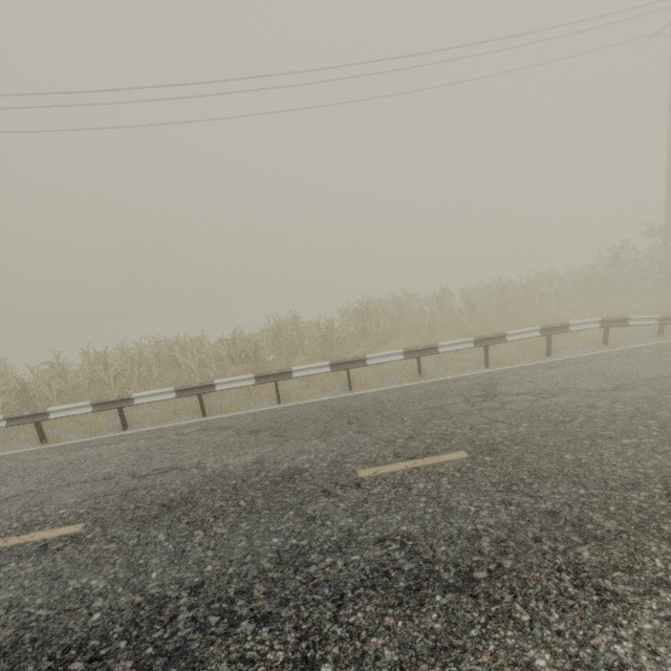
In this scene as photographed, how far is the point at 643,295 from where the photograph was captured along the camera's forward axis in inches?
589

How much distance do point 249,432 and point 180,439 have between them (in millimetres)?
1547

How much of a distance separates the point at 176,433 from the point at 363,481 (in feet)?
16.2

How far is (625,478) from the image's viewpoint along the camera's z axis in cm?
439

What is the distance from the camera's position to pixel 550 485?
444 centimetres

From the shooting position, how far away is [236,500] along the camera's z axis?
499 cm

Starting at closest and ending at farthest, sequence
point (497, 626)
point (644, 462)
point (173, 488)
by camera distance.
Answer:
1. point (497, 626)
2. point (644, 462)
3. point (173, 488)

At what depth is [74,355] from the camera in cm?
2552

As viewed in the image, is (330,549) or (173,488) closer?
(330,549)

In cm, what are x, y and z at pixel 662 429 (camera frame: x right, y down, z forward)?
(516, 148, 530)

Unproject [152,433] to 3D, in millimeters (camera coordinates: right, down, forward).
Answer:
(-4360, 2336, 7996)

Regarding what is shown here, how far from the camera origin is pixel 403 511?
4352 millimetres

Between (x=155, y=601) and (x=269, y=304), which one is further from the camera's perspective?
(x=269, y=304)

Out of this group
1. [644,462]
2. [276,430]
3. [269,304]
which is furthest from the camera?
[269,304]

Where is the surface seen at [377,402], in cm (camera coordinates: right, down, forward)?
(101, 158, 795)

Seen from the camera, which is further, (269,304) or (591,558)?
(269,304)

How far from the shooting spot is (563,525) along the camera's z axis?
382cm

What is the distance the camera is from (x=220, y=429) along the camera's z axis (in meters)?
7.64

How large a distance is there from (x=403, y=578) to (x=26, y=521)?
18.8ft

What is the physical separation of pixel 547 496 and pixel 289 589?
333 cm

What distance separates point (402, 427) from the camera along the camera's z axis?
6504 mm
